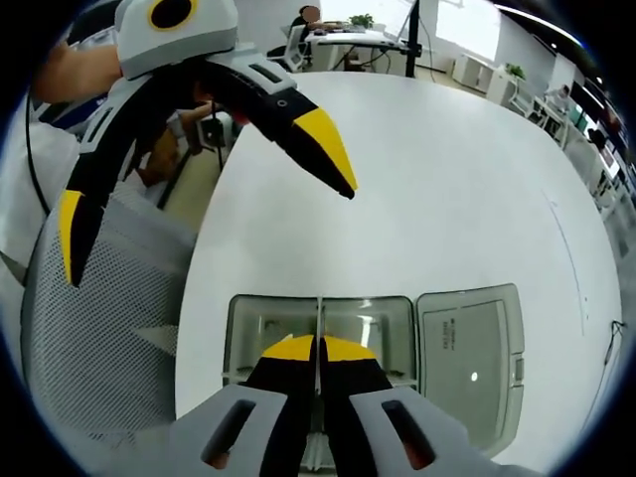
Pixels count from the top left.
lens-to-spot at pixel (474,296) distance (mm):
127
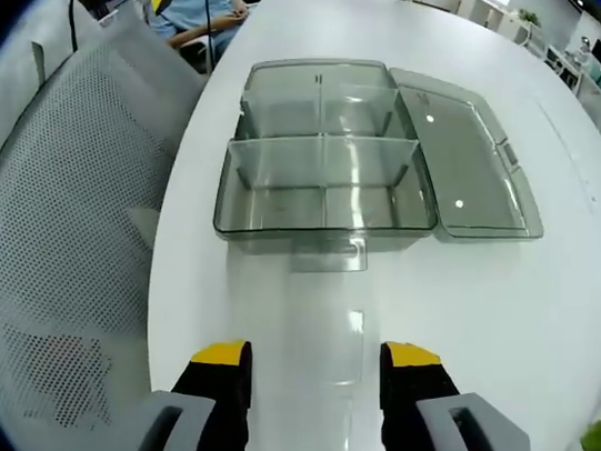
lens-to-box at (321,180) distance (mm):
165
